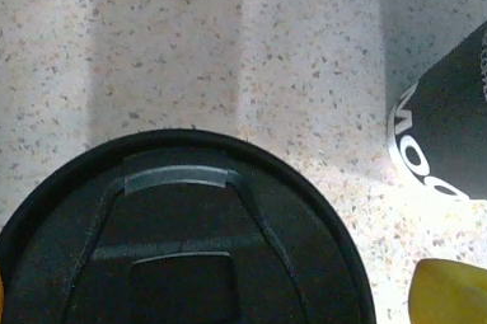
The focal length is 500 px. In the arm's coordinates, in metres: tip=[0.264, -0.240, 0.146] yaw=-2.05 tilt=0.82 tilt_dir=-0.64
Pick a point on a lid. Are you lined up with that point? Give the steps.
Lid: at (178, 270)
Going straight down, the gripper lands at: (199, 284)
Gap right in the image ≈ -0.005 m
Gap up in the image ≈ 0.002 m
Image right, in the arm's axes = (cos(yaw), sin(yaw)) = (cos(-2.05), sin(-2.05)) = (-0.461, -0.887)
Image up, in the arm's axes = (-sin(yaw), cos(yaw)) = (0.887, -0.461)
Move = gap right · image right + gap up · image up = -0.005 · (-0.461, -0.887) + 0.002 · (0.887, -0.461) = (0.004, 0.004) m
Target = tip + move = (0.264, -0.240) + (0.004, 0.004) = (0.268, -0.236) m
Length of the move = √(0.004² + 0.004²) = 0.006 m
Lined up (within 0.02 m)? 0.006 < 0.02, so yes
